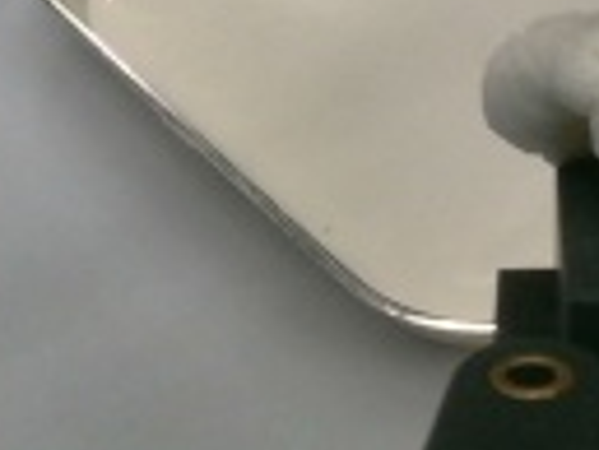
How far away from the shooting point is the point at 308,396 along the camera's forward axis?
0.576 feet

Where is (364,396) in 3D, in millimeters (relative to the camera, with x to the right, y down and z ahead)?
(12, 29, 174)

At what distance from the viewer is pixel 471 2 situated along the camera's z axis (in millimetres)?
226

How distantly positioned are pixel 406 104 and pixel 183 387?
7.2 cm

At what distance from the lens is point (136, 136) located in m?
0.21

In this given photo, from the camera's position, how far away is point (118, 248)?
19.8cm

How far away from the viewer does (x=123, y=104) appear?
0.720 ft

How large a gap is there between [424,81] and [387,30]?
17 mm

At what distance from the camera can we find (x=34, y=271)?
19.7 cm

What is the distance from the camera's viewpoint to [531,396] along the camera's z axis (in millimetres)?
69

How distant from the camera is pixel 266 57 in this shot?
22.0 centimetres

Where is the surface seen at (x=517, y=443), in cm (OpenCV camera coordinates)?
(1.4, 1.4, 6.5)

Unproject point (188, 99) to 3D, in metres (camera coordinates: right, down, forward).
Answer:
(-0.021, -0.026, 0.215)

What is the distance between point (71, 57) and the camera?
22.8 cm

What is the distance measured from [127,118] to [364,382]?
78mm

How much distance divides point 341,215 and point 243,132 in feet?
0.10
